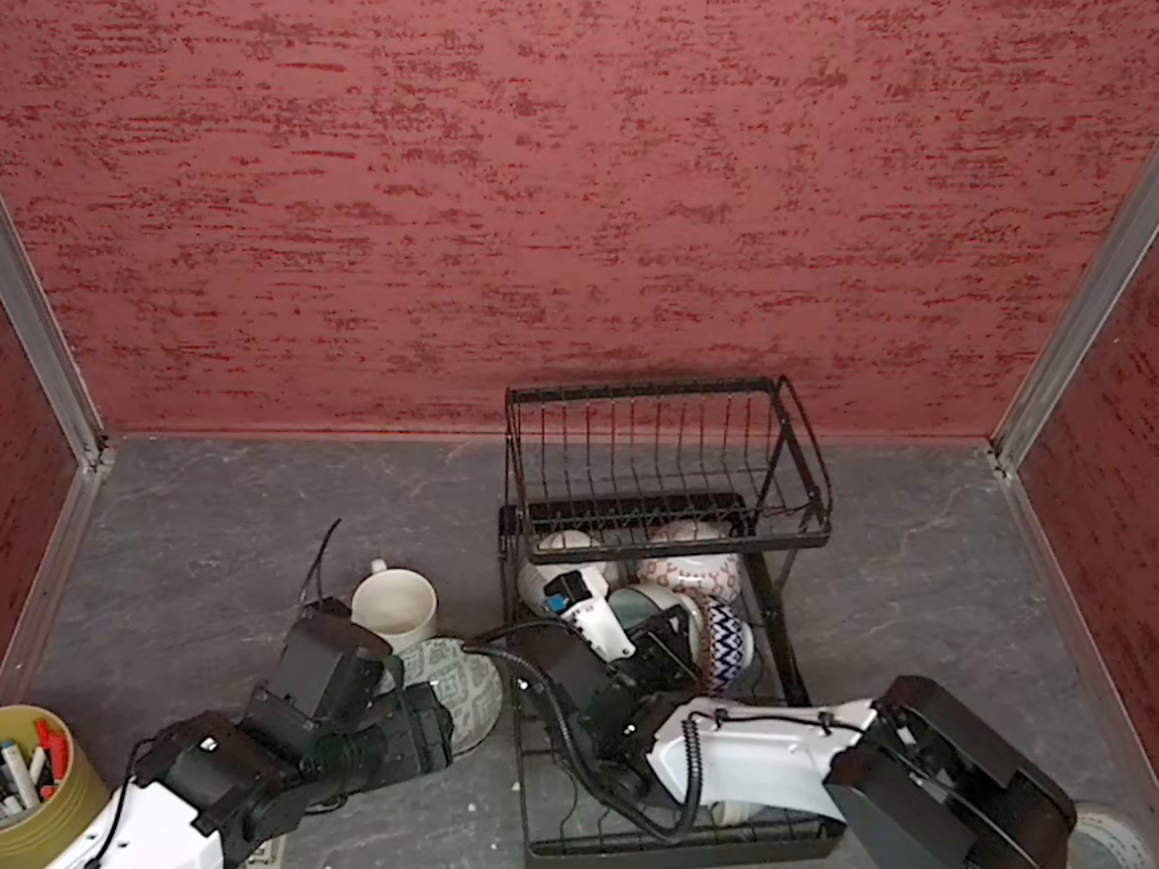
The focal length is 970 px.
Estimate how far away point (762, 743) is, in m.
0.609
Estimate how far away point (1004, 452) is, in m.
1.268
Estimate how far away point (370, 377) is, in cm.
119.1
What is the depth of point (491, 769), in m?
0.953
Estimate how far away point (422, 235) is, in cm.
104.4
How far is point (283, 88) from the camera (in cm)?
91.5
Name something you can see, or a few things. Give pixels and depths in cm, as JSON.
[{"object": "blue triangle pattern bowl", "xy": [707, 577], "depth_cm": 102.6}, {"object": "grey tape roll", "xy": [1098, 848], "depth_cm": 90.3}, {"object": "white ceramic mug", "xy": [398, 603], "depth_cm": 99.9}, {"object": "black wire dish rack", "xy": [643, 468], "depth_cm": 94.0}]
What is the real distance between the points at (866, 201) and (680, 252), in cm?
19.6
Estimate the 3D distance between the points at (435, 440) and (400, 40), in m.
0.503
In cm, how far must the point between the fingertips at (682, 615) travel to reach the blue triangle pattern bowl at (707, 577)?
11.4
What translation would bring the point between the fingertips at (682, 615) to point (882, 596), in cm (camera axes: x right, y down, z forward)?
25.7, -0.7, 16.8
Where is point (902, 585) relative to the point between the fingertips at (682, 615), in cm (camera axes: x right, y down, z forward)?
28.2, -1.8, 17.5
